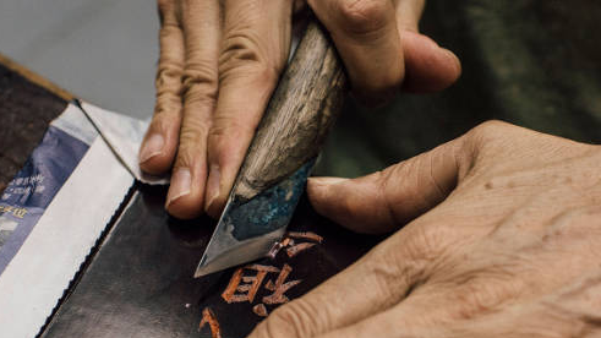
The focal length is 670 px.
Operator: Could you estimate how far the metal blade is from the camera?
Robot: 8.5 inches.
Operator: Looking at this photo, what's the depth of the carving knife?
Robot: 8.7 inches.
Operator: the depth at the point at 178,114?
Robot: 9.8 inches.
